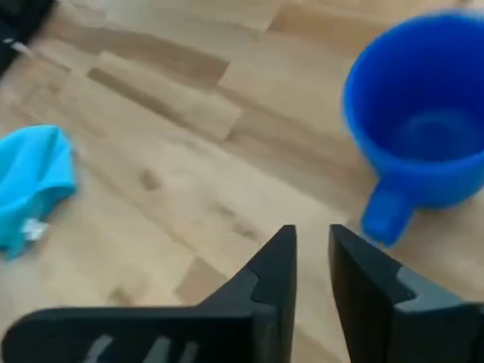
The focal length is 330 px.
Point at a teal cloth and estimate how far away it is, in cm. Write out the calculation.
Position in the image: (12, 188)
Edge pixels: (15, 131), (15, 257)
Span in the image = 257 - 131 = 126 px
Actual span ≈ 15.2 cm
Distance = focal length * actual span / span in the image = 330 * 15.2 / 126 = 39.8 cm
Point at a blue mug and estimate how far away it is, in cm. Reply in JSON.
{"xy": [443, 84], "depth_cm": 20.7}
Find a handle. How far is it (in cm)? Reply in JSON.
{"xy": [389, 210], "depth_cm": 19.8}
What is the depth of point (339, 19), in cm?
31.1
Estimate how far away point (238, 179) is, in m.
0.299
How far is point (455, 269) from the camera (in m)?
0.212
